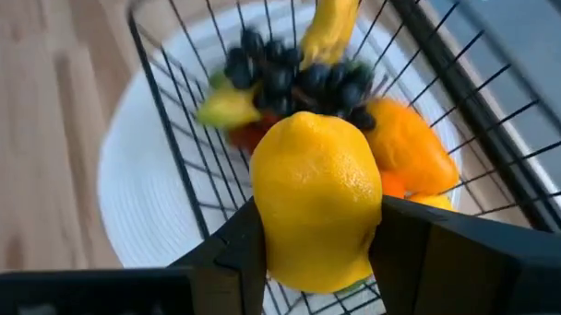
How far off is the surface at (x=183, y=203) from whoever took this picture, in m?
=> 0.301 m.
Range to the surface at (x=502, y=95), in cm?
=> 31.9 cm.
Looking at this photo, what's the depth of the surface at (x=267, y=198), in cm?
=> 8.8 cm.
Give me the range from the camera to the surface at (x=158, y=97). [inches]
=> 7.8 in.
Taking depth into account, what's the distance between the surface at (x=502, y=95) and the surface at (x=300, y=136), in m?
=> 0.337 m.
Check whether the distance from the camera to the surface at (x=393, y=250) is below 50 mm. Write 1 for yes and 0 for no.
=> 0
